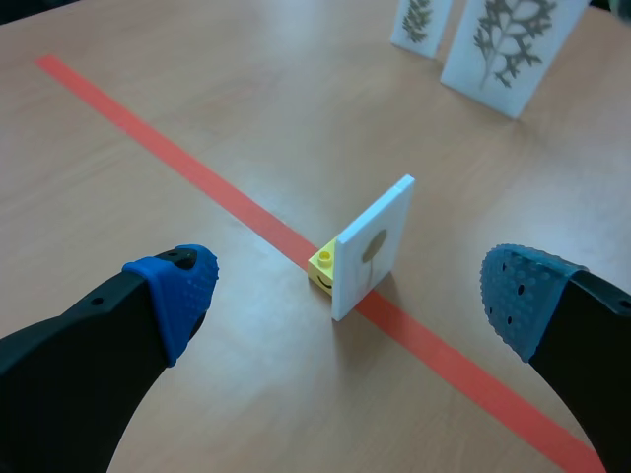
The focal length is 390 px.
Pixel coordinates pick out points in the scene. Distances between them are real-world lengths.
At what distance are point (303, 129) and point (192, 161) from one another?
0.324 ft

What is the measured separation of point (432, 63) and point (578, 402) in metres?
0.413

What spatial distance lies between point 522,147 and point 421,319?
207mm

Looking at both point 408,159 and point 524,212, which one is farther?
point 408,159

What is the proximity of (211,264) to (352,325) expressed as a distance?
0.145 m

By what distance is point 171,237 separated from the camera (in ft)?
0.881

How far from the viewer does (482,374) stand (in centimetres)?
22.3

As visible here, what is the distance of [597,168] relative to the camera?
0.335 m

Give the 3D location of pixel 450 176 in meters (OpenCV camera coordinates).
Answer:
(0.108, -0.056, 0.318)

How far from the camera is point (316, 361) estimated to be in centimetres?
22.4

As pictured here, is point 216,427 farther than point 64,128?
No

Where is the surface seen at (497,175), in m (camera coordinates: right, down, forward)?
(0.149, -0.057, 0.322)

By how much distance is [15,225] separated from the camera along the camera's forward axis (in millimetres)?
269

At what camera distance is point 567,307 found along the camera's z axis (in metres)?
0.083

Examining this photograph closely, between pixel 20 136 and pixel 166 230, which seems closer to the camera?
pixel 166 230

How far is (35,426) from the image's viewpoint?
0.061 metres

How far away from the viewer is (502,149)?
342 mm

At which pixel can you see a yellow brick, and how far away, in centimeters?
(323, 266), 23.8 centimeters
